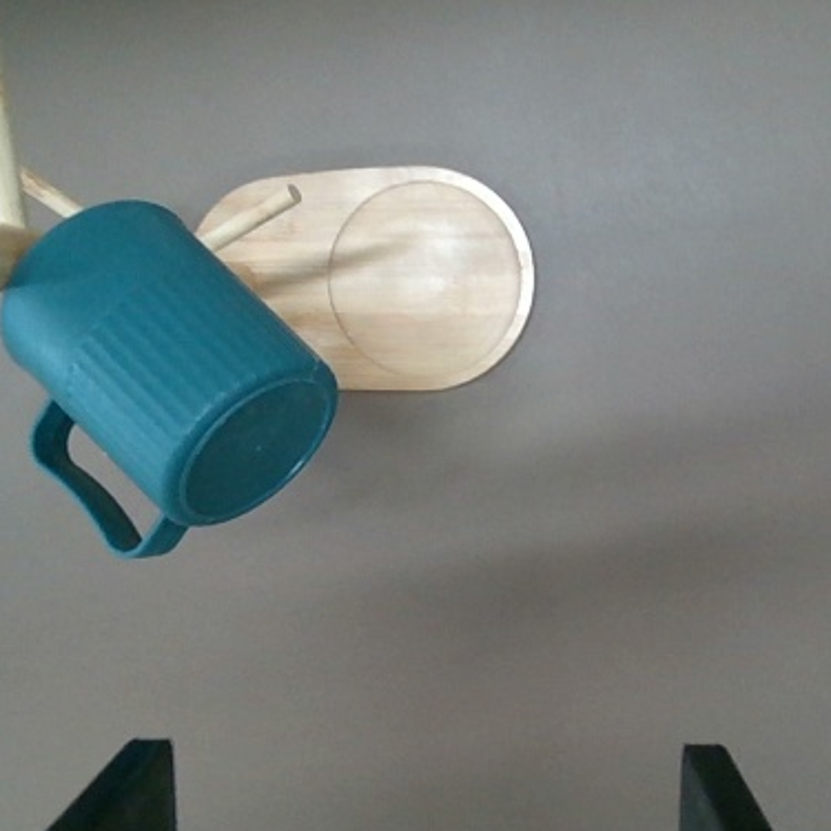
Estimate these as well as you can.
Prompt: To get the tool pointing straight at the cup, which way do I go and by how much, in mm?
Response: 98 to the left and 78 up

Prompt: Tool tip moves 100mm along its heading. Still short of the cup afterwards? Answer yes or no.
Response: yes

